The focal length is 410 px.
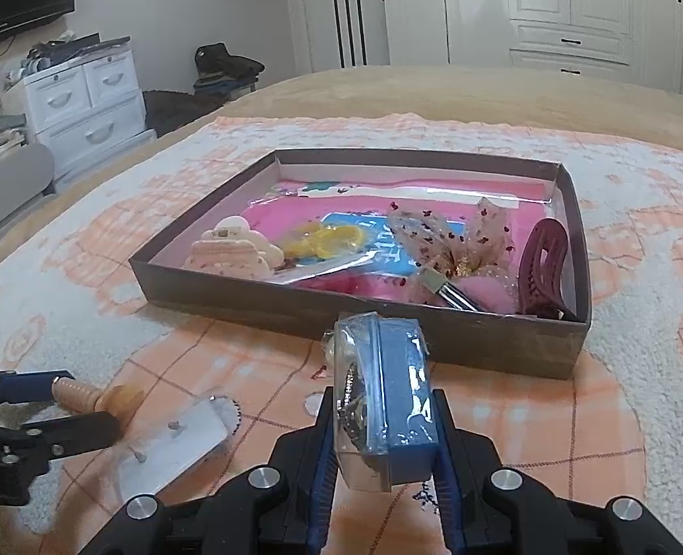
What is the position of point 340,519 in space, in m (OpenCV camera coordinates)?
(-0.003, 0.093, 0.137)

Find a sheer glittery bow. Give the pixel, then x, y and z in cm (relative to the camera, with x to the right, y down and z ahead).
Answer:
[487,239], at (8.7, -2.3, 23.3)

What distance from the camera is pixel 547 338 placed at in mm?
170

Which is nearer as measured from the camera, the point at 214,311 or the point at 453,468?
the point at 453,468

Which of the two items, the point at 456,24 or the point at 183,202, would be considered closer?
the point at 183,202

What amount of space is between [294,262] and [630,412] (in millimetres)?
242

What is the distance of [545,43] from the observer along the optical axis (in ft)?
6.493

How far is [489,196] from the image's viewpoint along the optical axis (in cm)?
35.2

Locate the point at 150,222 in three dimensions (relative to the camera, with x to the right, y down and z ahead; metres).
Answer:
(-0.213, -0.063, 0.414)

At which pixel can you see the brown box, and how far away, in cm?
(509, 340), 17.9 cm

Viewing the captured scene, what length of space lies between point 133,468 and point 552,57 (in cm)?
274.7

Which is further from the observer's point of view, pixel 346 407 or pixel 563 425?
pixel 563 425

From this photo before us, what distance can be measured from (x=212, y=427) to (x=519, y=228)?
26.7 centimetres

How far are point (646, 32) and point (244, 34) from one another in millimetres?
2705

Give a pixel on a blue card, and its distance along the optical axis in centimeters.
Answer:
[388, 396], 9.4 centimeters

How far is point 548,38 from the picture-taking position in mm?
1956

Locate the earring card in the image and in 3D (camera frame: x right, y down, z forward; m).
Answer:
(171, 449), at (-0.081, 0.077, 0.164)

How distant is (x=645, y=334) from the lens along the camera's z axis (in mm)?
187

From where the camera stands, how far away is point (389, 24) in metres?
2.291

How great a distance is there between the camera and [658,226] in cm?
27.7

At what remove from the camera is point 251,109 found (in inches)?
36.09

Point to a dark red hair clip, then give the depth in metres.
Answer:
[543, 264], 0.236 metres

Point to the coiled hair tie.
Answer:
(75, 392)
